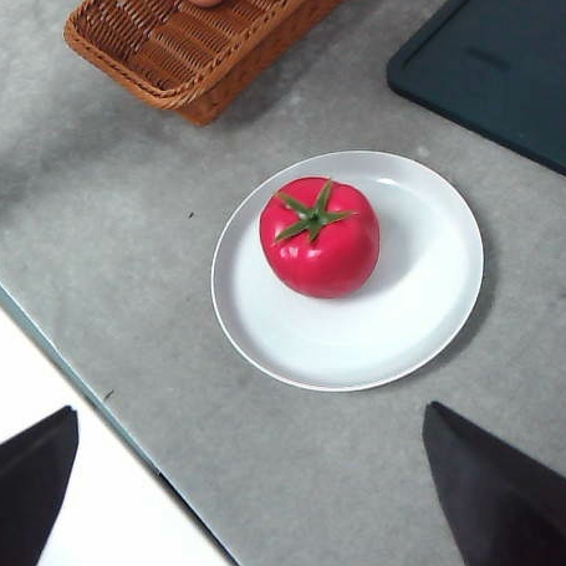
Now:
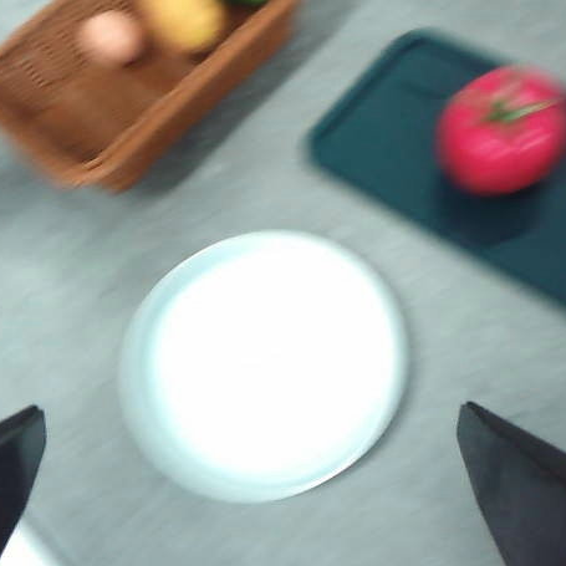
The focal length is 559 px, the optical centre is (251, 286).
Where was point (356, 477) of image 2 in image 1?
[436, 375]
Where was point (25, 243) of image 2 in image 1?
[115, 174]
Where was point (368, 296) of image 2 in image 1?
[450, 208]
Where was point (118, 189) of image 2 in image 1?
[206, 120]
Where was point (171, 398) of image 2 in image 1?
[253, 306]
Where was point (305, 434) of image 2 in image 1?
[385, 337]
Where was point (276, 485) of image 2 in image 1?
[357, 381]
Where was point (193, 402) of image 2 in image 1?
[275, 309]
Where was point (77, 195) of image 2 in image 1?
[163, 130]
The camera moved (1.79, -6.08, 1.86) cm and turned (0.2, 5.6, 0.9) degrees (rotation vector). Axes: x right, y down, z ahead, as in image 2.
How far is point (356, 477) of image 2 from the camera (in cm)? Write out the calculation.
Match in image 1: (436, 375)
Lens distortion: small
Without the rotation = (436, 375) rotated by (-0.2, -5.6, -0.9) degrees = (379, 372)
Disparity in y = 372 − 477 = -105 px
Pixels from centre = 372 − 286 = 86 px
Depth = (focal length × move down − pixels from centre × move ahead) ÷ disparity = (559 × (-6.08) − 86 × 1.86) ÷ (-105) = (-3398.72 − 159.96) ÷ (-105) = -3558.68 ÷ (-105) = 33.9 cm
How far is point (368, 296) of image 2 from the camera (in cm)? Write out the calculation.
Match in image 1: (450, 208)
Lens distortion: small
Without the rotation = (450, 208) rotated by (-0.2, -5.6, -0.9) degrees = (389, 210)
Disparity in y = 210 − 296 = -86 px
Pixels from centre = 210 − 286 = -76 px
Depth = (focal length × move down − pixels from centre × move ahead) ÷ disparity = (559 × (-6.08) − (-76) × 1.86) ÷ (-86) = (-3398.72 − (-141.36)) ÷ (-86) = -3257.36 ÷ (-86) = 37.9 cm
